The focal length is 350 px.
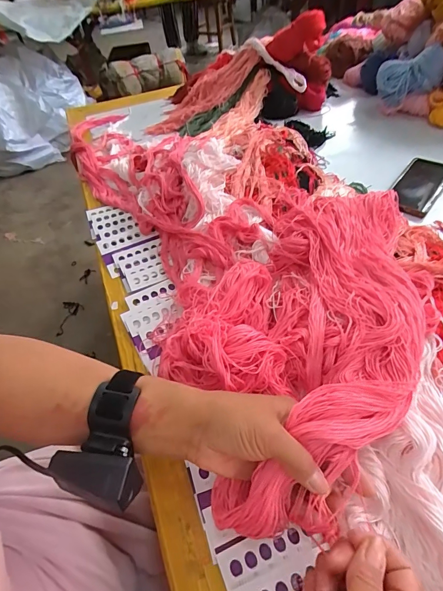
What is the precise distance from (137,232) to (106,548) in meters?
0.426

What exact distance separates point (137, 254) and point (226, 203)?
160 millimetres

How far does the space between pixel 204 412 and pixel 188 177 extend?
1.333 feet

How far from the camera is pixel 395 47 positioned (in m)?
0.852

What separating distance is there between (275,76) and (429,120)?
0.374m

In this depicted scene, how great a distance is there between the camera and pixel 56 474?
10.96 inches

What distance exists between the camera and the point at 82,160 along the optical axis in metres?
0.740

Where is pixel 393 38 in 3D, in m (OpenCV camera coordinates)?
(0.419, -0.626, 0.838)

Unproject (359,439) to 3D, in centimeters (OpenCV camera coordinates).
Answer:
(10.8, 11.3, 27.3)

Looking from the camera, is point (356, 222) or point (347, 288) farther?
point (356, 222)

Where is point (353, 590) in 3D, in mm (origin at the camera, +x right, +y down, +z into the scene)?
(83, 186, 221)

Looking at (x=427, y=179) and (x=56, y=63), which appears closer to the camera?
(x=427, y=179)

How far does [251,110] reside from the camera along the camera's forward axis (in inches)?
33.09

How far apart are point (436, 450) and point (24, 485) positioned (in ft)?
1.316

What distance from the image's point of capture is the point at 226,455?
0.277m

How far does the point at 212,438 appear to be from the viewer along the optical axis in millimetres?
272

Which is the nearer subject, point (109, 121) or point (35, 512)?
point (35, 512)

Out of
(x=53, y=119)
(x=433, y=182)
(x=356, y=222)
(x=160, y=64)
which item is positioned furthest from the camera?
(x=53, y=119)

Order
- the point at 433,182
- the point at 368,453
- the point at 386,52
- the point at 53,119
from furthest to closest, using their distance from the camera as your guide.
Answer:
the point at 53,119, the point at 386,52, the point at 433,182, the point at 368,453

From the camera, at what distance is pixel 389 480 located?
0.977ft

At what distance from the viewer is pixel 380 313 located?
33.9 cm

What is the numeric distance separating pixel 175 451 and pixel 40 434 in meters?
0.117

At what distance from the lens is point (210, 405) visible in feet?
0.906
